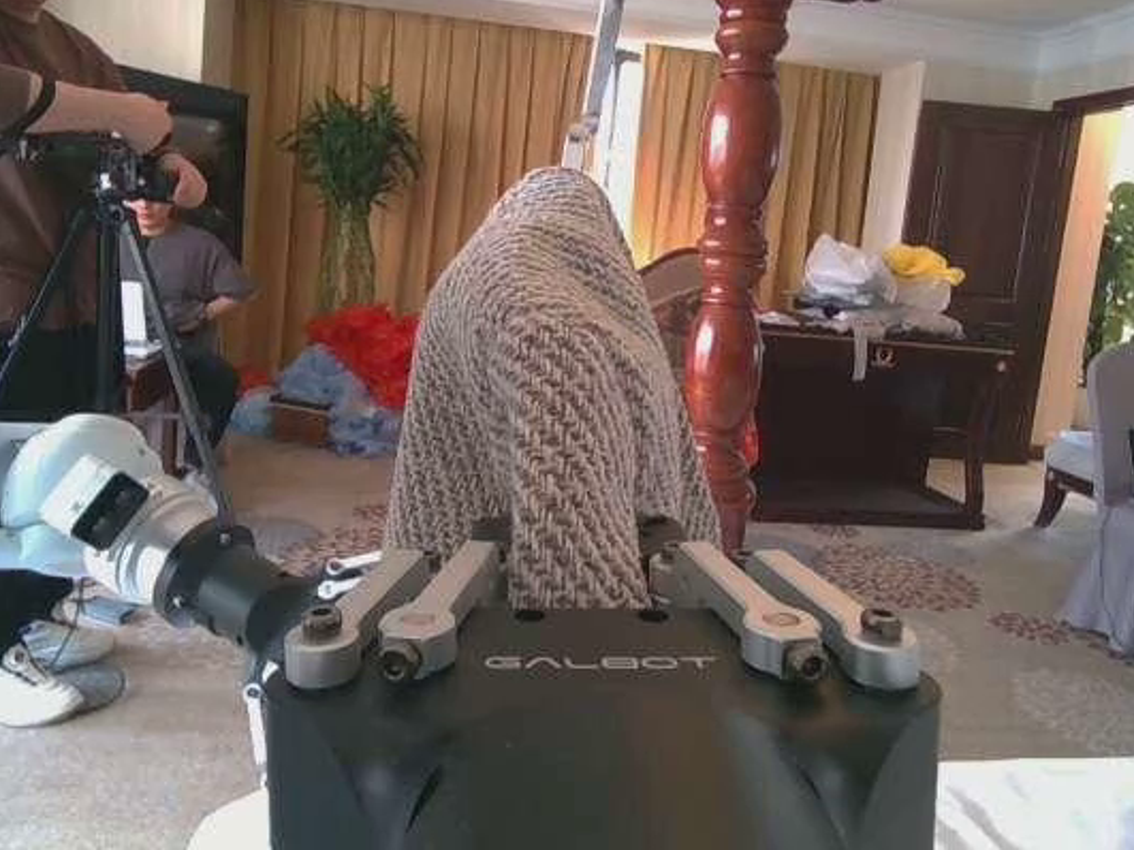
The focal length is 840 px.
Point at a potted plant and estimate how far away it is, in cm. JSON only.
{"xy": [357, 150], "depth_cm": 446.0}
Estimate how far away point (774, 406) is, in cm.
361.8
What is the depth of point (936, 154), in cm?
469.9
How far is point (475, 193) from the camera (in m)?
5.121
